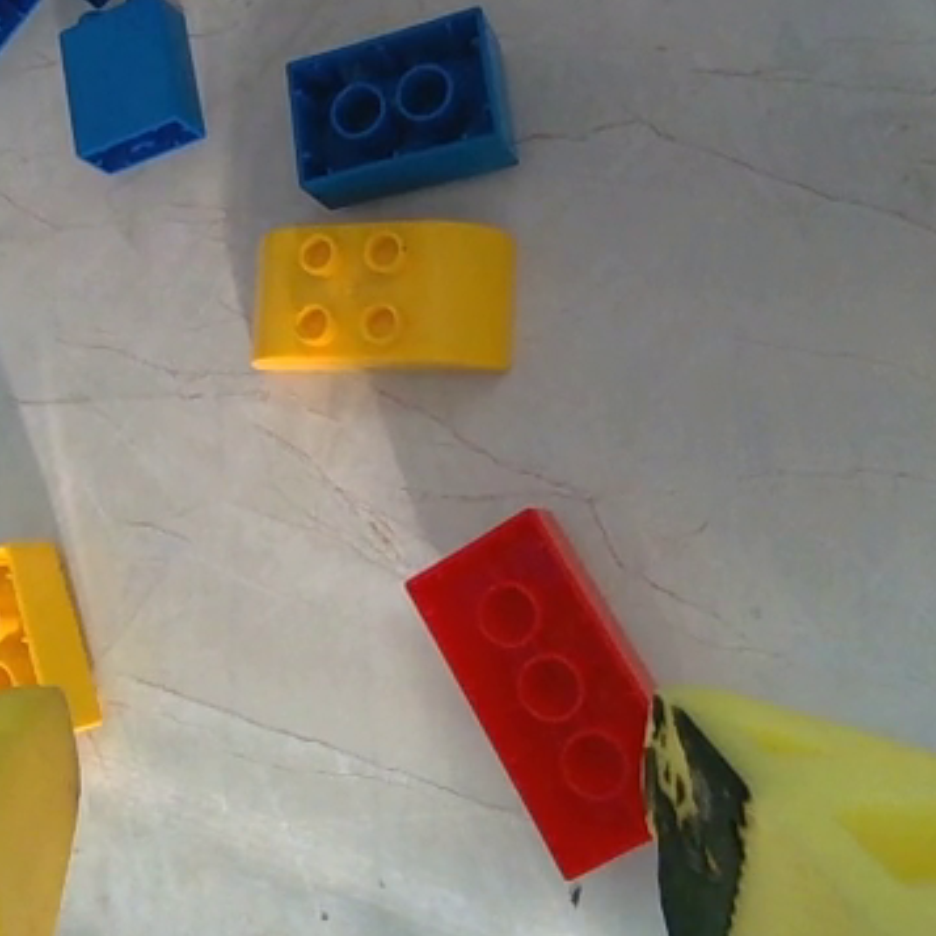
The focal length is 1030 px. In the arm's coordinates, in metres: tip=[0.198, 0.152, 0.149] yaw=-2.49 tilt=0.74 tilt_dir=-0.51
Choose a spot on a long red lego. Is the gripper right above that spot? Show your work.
Long red lego: pixel (544, 688)
Where the gripper would land: (563, 648)
Gap right in the picture ≈ -0.005 m
Gap up in the picture ≈ -0.008 m
Picture right, in the arm's axes = (cos(yaw), sin(yaw)) = (cos(-2.49), sin(-2.49)) = (-0.795, -0.606)
Picture up, in the arm's axes = (-sin(yaw), cos(yaw)) = (0.606, -0.795)
Move = gap right × picture right + gap up × picture up = -0.005 × (-0.795, -0.606) + (-0.008) × (0.606, -0.795) = (-0.001, 0.009) m
Target = tip + move = (0.198, 0.152) + (-0.001, 0.009) = (0.197, 0.161) m
Length of the move = √((-0.001)² + 0.009²) = 0.009 m
Lined up (within 0.02 m)? 0.009 < 0.02, so yes
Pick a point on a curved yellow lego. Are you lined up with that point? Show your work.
Curved yellow lego: pixel (381, 300)
Where the gripper would land: (563, 648)
Gap right in the picture ≈ -0.036 m
Gap up in the picture ≈ 0.074 m
Picture right, in the arm's axes = (cos(yaw), sin(yaw)) = (cos(-2.49), sin(-2.49)) = (-0.795, -0.606)
Picture up, in the arm's axes = (-sin(yaw), cos(yaw)) = (0.606, -0.795)
Move = gap right × picture right + gap up × picture up = -0.036 × (-0.795, -0.606) + 0.074 × (0.606, -0.795) = (0.073, -0.037) m
Target = tip + move = (0.198, 0.152) + (0.073, -0.037) = (0.271, 0.115) m
Length of the move = √(0.073² + (-0.037)²) = 0.082 m
Lined up (within 0.02 m)? 0.082 ≥ 0.02, so no
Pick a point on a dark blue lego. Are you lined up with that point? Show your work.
Dark blue lego: pixel (399, 106)
Where the gripper would land: (563, 648)
Gap right in the picture ≈ -0.030 m
Gap up in the picture ≈ 0.117 m
Picture right, in the arm's axes = (cos(yaw), sin(yaw)) = (cos(-2.49), sin(-2.49)) = (-0.795, -0.606)
Picture up, in the arm's axes = (-sin(yaw), cos(yaw)) = (0.606, -0.795)
Move = gap right × picture right + gap up × picture up = -0.030 × (-0.795, -0.606) + 0.117 × (0.606, -0.795) = (0.095, -0.075) m
Target = tip + move = (0.198, 0.152) + (0.095, -0.075) = (0.293, 0.077) m
Length of the move = √(0.095² + (-0.075)²) = 0.121 m
Lined up (within 0.02 m)? 0.121 ≥ 0.02, so no
